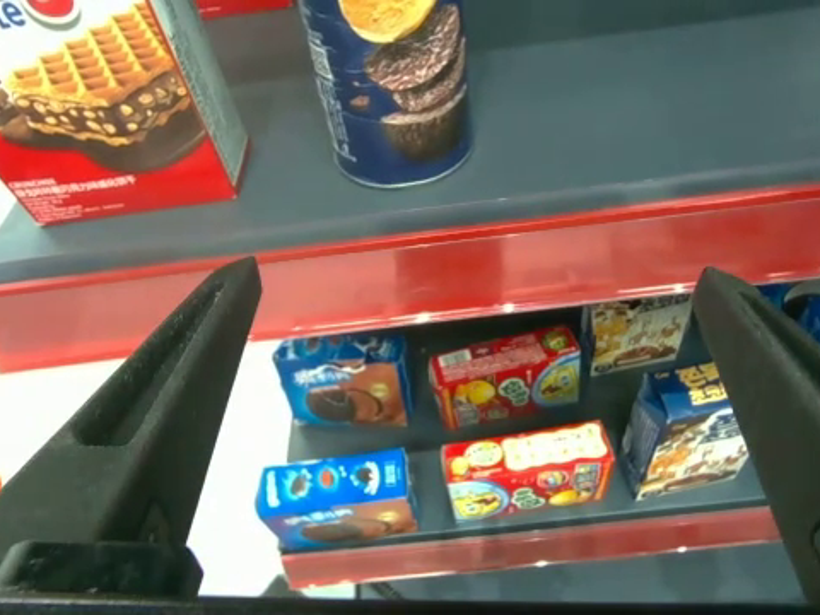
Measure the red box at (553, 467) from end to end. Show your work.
True size ≈ 13.0 cm
Opposite edges: (448, 484), (613, 458)
Apparent size = √((613 − 448)² + (484 − 458)²) = 167 px
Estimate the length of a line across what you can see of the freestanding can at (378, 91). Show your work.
True size ≈ 5.3 cm
Opposite edges: (319, 95), (464, 87)
Apparent size = √((464 − 319)² + (95 − 87)²) = 145 px
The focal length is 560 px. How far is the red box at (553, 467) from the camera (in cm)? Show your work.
Depth = focal length × true size ÷ apparent size = 560 × 13.0 ÷ 167 = 43.6 cm
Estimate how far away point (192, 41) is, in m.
0.20
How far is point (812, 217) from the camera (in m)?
0.21
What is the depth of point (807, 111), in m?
0.23
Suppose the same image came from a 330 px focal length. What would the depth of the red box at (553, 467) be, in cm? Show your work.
Depth = focal length × true size ÷ apparent size = 330 × 13.0 ÷ 167 = 25.7 cm
